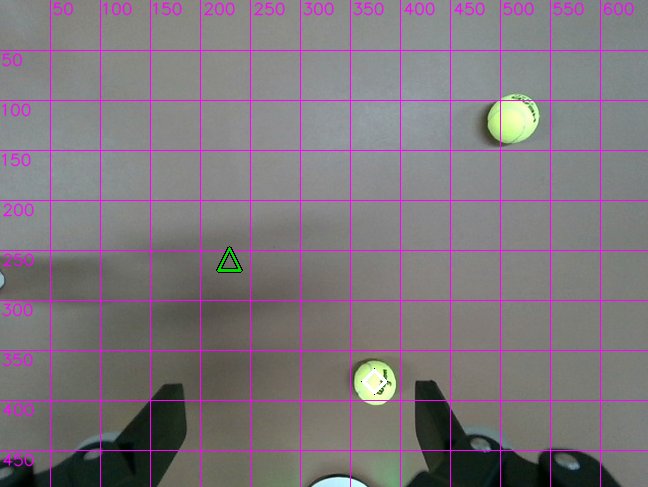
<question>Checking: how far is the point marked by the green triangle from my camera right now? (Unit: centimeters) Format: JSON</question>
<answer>{"result_cm": 64.0}</answer>
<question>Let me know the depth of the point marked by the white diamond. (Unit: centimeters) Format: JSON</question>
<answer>{"result_cm": 61.7}</answer>
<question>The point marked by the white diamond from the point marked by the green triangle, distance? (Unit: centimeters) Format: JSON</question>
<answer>{"result_cm": 30.5}</answer>
